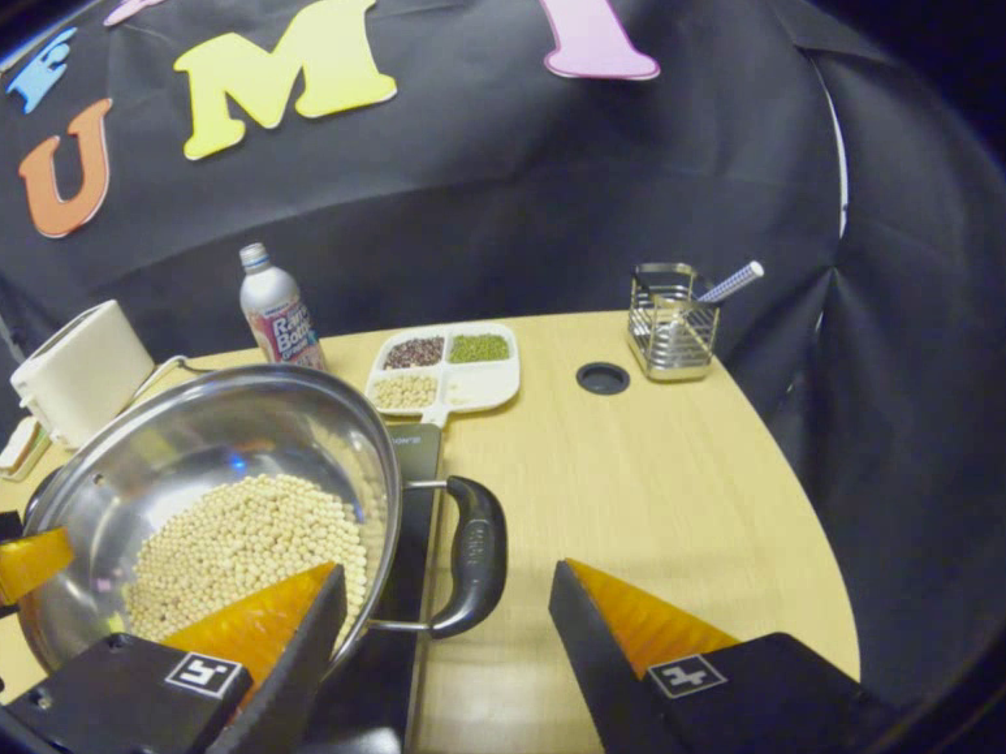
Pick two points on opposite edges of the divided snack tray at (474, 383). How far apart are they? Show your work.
Actual size ≈ 16.3 cm
Opposite edges: (368, 382), (519, 366)
Size in pixels = √((519 - 368)² + (382 - 366)²) = 152 px
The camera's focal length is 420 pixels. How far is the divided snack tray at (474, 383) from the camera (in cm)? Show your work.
Depth = focal length · actual size / size in pixels = 420 · 16.3 / 152 = 45.0 cm
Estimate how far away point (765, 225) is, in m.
0.448
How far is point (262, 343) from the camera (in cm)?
41.4
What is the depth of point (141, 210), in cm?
51.7
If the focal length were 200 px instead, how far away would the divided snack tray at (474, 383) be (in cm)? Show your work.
Depth = focal length · actual size / size in pixels = 200 · 16.3 / 152 = 21.4 cm
